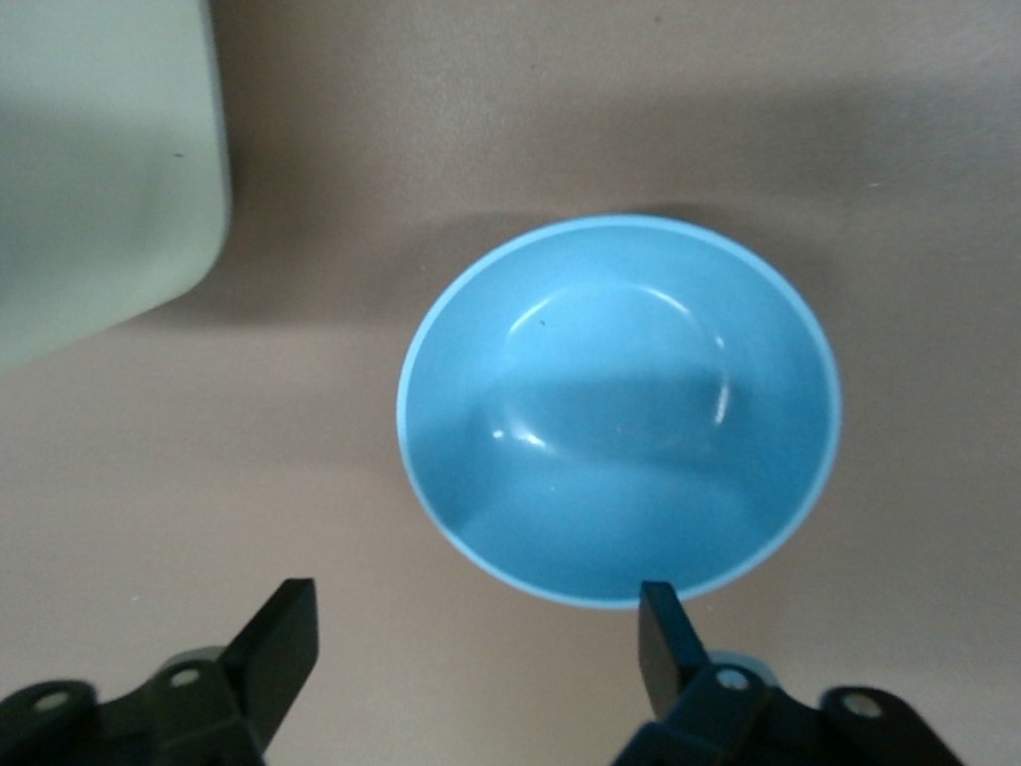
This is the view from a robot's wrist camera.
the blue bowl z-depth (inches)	9.2
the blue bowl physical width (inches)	5.3
